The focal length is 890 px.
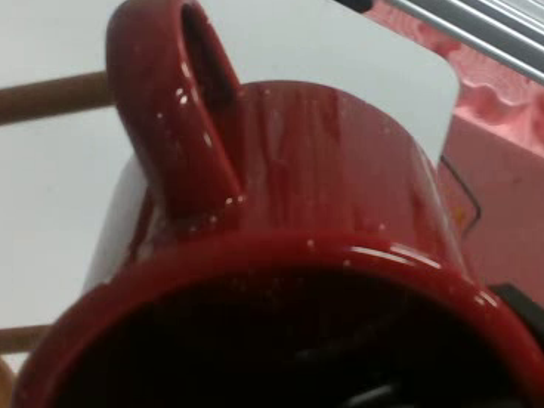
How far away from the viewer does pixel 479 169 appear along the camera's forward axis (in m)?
1.133

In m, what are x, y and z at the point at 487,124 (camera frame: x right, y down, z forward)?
(0.266, -0.098, 1.088)

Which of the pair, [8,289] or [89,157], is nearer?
[8,289]

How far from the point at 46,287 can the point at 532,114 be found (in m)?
0.745

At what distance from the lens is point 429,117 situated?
69.4 cm

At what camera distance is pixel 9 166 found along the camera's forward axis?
22.21 inches

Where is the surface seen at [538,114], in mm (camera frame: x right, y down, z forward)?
(335, -112, 1099)

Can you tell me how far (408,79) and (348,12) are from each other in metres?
0.078

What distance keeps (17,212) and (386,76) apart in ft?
1.006

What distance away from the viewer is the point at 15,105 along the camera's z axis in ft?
0.755

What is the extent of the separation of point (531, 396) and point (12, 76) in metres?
0.523

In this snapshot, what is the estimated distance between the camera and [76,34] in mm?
633

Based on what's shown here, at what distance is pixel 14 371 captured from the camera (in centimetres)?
48.4

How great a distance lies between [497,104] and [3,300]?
726 mm

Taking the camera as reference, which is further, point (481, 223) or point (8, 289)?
point (481, 223)

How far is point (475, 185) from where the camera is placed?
1.157m

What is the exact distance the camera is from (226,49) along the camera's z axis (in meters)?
0.669

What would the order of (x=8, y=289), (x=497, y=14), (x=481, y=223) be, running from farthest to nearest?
(x=481, y=223) > (x=497, y=14) > (x=8, y=289)

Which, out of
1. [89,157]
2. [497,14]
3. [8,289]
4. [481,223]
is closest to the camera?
[8,289]

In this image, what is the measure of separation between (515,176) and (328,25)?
498mm

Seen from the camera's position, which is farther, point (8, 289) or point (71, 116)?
point (71, 116)

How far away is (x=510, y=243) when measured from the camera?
1.224 meters

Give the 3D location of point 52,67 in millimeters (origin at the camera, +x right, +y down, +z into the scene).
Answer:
(-146, -92, 612)
